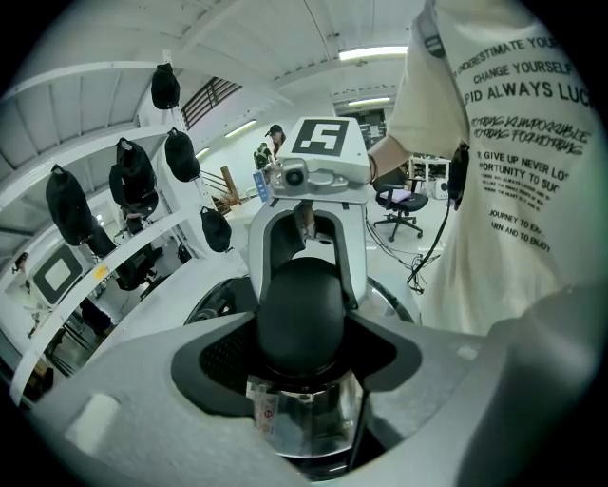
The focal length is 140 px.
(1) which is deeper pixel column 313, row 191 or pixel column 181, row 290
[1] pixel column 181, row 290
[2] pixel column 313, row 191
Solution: [1] pixel column 181, row 290
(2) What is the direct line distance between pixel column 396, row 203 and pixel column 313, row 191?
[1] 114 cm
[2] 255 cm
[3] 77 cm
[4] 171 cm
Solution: [4] 171 cm
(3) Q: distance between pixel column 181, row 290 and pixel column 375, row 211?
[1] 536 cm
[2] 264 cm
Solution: [2] 264 cm
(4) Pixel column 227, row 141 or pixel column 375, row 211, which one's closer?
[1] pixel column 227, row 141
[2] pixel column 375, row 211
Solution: [2] pixel column 375, row 211
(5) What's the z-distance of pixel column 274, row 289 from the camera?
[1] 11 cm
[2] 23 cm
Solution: [1] 11 cm
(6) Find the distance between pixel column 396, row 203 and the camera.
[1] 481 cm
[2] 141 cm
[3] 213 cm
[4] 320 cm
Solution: [2] 141 cm
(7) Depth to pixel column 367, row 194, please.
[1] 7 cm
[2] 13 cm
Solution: [2] 13 cm
